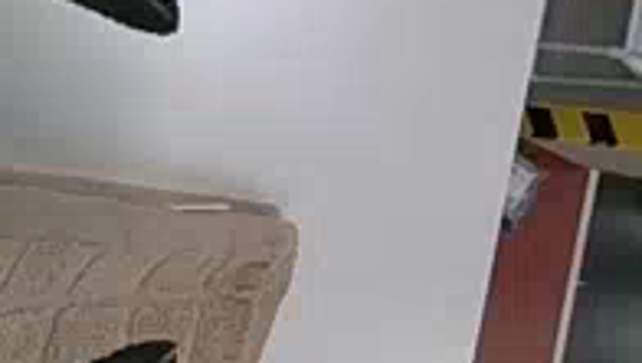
Depth check: which is nearer the camera, point (191, 70) or point (601, 331)?
point (191, 70)
Compare the depth of point (561, 80) and point (31, 67). Which is farther?
point (561, 80)
Which of these two is further from the camera: point (568, 207), point (70, 31)?
point (568, 207)
